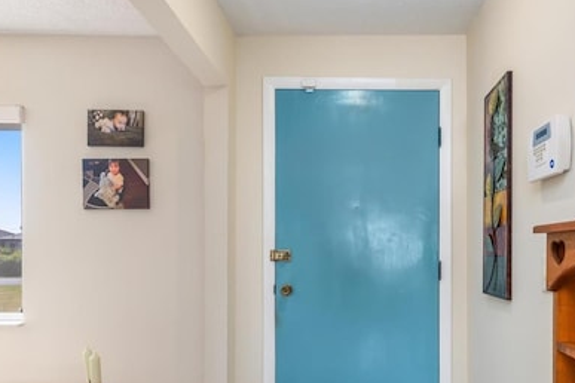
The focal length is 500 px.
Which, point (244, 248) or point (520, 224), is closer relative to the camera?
point (520, 224)

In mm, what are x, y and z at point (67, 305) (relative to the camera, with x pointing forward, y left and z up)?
(2972, 1225, -654)

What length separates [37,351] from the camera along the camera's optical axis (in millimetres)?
2965

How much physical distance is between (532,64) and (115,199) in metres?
2.27

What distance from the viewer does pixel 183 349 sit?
2.86 m

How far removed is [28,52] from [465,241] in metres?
2.70

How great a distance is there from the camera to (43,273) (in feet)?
9.86

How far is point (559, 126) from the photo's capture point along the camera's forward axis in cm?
148

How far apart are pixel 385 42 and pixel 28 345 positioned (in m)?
2.68

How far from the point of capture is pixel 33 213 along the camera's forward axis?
3041mm

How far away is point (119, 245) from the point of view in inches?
117

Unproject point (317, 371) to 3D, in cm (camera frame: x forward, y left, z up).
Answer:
(281, -17, -105)

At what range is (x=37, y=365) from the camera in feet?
9.70

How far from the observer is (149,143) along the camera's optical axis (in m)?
3.00

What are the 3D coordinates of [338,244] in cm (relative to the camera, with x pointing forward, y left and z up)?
(286, -30, -31)

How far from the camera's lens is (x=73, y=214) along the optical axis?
9.87 feet

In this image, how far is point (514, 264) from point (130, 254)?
2089mm

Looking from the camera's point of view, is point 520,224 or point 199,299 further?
point 199,299

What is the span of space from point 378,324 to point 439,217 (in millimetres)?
719

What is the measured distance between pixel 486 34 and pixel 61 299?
2.71 meters
